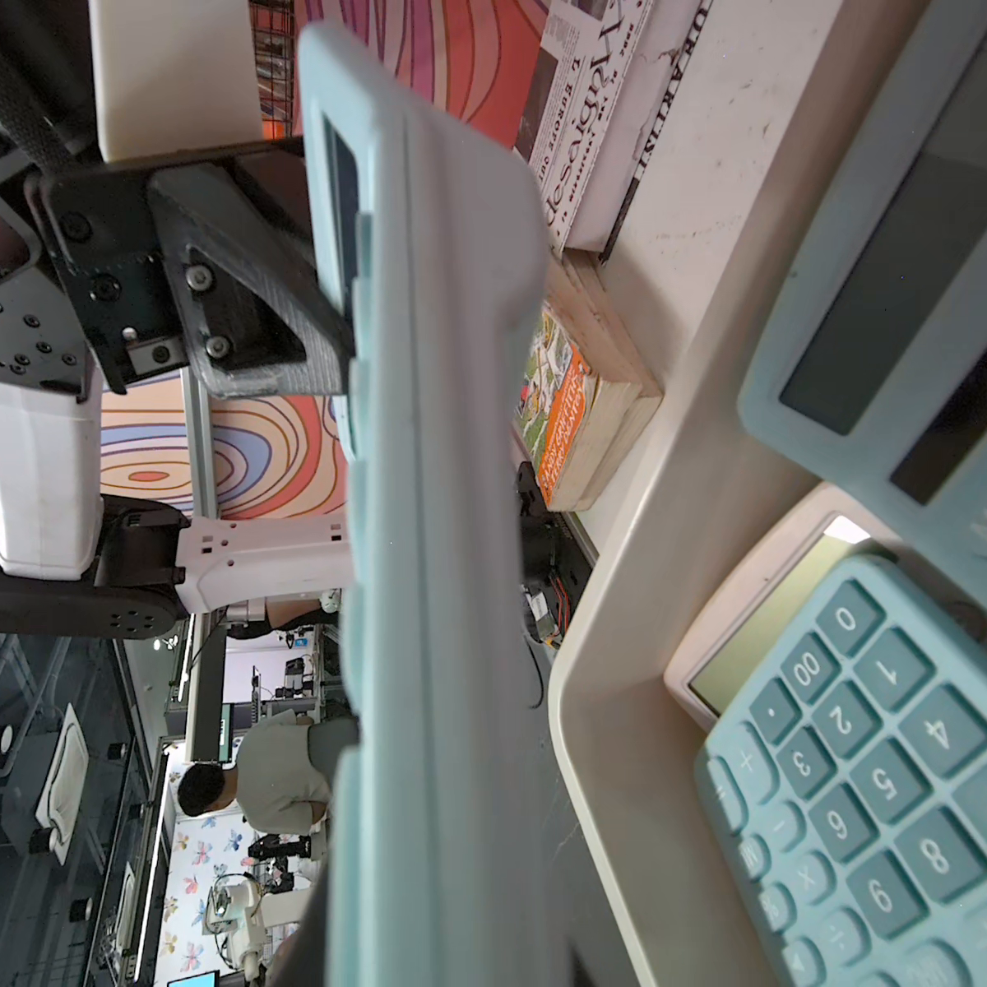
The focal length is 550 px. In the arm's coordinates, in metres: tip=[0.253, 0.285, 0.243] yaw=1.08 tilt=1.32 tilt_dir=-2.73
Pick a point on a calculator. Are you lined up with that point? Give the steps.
Calculator: pixel (937, 848)
Spot straight below the gripper: (919, 756)
Offset right in the image ≈ 0.000 m
Offset up in the image ≈ -0.018 m
Image right, in the arm's axes = (cos(yaw), sin(yaw)) = (cos(1.08), sin(1.08)) = (0.471, 0.882)
Image up, in the arm's axes = (-sin(yaw), cos(yaw)) = (-0.882, 0.471)
Move = offset right × image right + offset up × image up = 0.000 × (0.471, 0.882) + (-0.018) × (-0.882, 0.471) = (0.016, -0.008) m
Target = tip + move = (0.253, 0.285) + (0.016, -0.008) = (0.269, 0.277) m
Length of the move = √(0.016² + (-0.008)²) = 0.018 m
Lined up (within 0.02 m)? 0.018 < 0.02, so yes
